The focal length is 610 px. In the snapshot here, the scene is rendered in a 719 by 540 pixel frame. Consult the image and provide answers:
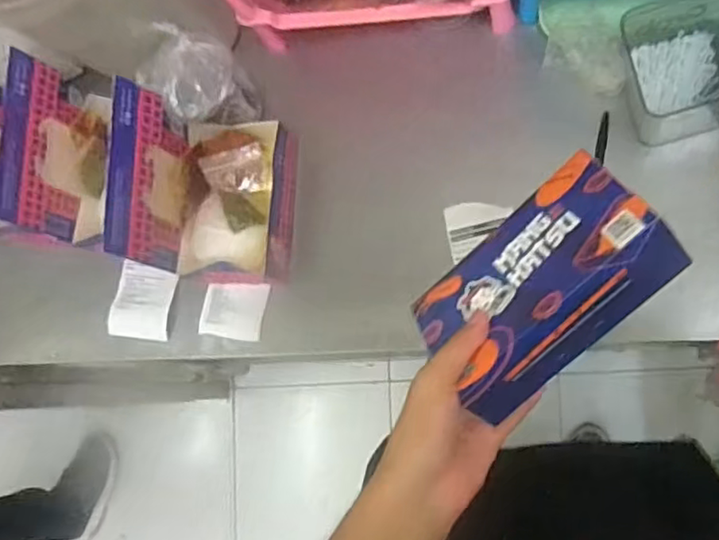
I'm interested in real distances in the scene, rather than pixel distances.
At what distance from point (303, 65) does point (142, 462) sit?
3.769 feet

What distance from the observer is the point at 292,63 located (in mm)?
779

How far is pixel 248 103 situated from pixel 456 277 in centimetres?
39.5

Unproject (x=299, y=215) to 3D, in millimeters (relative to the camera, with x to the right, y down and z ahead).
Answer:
(-66, -62, 780)

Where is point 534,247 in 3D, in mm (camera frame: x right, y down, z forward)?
(122, -15, 411)

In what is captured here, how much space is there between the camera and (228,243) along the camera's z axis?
71.6 cm

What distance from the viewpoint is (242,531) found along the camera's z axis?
1.496 meters

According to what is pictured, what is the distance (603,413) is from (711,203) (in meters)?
0.743

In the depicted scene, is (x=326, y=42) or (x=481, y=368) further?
(x=326, y=42)

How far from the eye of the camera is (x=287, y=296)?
2.506ft

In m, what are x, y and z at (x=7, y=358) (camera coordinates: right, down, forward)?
(-0.423, 0.115, 0.830)

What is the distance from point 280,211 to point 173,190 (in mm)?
111

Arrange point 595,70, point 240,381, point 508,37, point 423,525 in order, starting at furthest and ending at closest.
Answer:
point 240,381 > point 508,37 > point 595,70 > point 423,525

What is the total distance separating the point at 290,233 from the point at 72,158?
0.243 metres

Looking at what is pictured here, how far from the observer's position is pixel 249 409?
149.0 centimetres

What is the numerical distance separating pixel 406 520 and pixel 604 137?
484 mm

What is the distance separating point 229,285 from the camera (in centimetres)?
76.6

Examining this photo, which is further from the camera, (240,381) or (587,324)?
(240,381)

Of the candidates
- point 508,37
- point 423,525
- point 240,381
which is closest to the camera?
point 423,525

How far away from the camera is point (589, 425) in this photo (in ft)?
4.105

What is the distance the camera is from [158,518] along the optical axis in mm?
1569

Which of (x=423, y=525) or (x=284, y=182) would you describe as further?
(x=284, y=182)

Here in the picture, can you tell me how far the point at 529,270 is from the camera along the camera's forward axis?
1.329 feet
